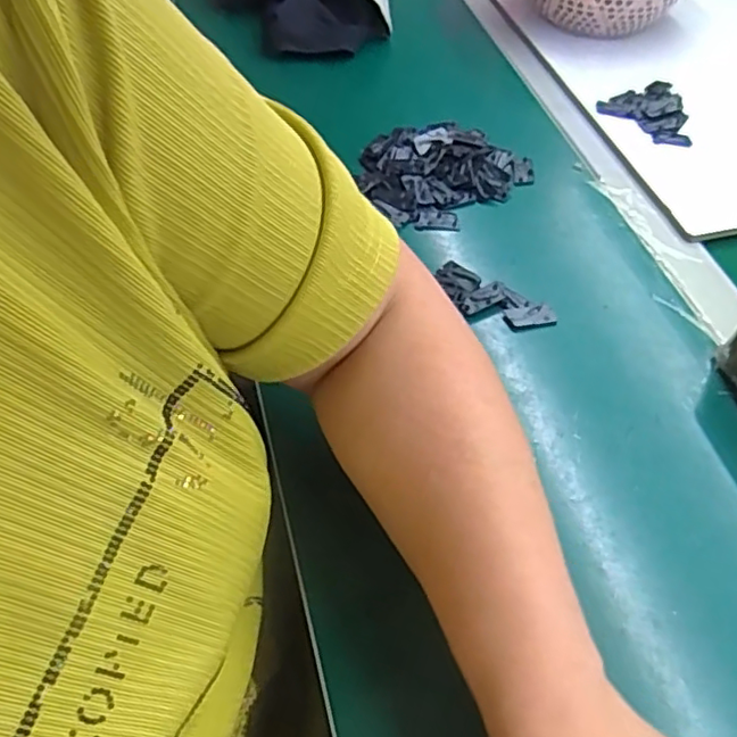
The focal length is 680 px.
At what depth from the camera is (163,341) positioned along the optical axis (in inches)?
9.48

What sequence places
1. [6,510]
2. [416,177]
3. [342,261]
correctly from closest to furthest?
[6,510]
[342,261]
[416,177]

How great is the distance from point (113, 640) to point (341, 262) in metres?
0.16

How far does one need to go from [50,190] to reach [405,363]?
148mm

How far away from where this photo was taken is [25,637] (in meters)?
0.21

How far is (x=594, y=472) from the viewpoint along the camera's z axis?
0.78 m

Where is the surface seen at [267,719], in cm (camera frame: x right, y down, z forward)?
(-5.5, 19.7, 37.2)

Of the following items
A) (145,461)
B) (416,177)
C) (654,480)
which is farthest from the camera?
(654,480)

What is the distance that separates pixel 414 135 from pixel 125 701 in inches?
19.01

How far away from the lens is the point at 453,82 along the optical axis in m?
0.69

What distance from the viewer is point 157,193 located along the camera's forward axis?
0.23 m

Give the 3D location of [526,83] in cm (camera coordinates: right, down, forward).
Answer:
(15.4, -26.9, 66.5)

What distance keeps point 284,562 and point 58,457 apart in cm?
17.9

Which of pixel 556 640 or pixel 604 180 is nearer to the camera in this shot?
pixel 556 640

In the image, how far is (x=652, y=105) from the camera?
60.0cm

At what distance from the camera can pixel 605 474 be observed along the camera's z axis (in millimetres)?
774

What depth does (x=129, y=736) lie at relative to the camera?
22.1 cm

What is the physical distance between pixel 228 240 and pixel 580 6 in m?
0.56

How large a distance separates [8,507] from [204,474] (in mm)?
63

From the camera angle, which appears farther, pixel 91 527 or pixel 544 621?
pixel 544 621

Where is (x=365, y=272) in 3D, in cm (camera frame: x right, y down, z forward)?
(0.1, -3.9, 29.1)

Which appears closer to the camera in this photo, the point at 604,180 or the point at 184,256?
the point at 184,256

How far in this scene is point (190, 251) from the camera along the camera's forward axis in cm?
24.9
